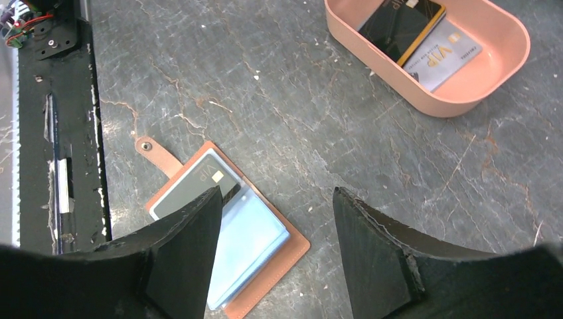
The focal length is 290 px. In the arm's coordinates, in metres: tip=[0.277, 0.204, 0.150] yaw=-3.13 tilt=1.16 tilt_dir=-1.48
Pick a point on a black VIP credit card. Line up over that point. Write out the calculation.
Black VIP credit card: at (208, 174)
Spot straight below the gripper: (303, 214)
Error right in the picture: about -0.099 m
Error up in the picture: about 0.042 m
Picture right, in the arm's axes = (cos(yaw), sin(yaw)) = (cos(-3.13), sin(-3.13)) = (-1.000, -0.012)
Picture up, in the arm's axes = (-sin(yaw), cos(yaw)) = (0.012, -1.000)
Move = error right * picture right + error up * picture up = -0.099 * (-1.000, -0.012) + 0.042 * (0.012, -1.000) = (0.100, -0.041) m
Goal = tip + move = (0.277, 0.204) + (0.100, -0.041) = (0.377, 0.163) m
Distance to move = sqrt(0.100^2 + (-0.041)^2) = 0.108 m
Already lined up (within 0.02 m)? 0.108 >= 0.02, so no
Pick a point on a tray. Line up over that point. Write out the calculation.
Tray: at (491, 26)
Spot straight below the gripper: (303, 214)
Error right in the picture: about 0.182 m
Error up in the picture: about 0.167 m
Picture right, in the arm's axes = (cos(yaw), sin(yaw)) = (cos(-3.13), sin(-3.13)) = (-1.000, -0.012)
Picture up, in the arm's axes = (-sin(yaw), cos(yaw)) = (0.012, -1.000)
Move = error right * picture right + error up * picture up = 0.182 * (-1.000, -0.012) + 0.167 * (0.012, -1.000) = (-0.180, -0.169) m
Goal = tip + move = (0.277, 0.204) + (-0.180, -0.169) = (0.097, 0.035) m
Distance to move = sqrt((-0.180)^2 + (-0.169)^2) = 0.247 m
Already lined up (within 0.02 m)? 0.247 >= 0.02, so no
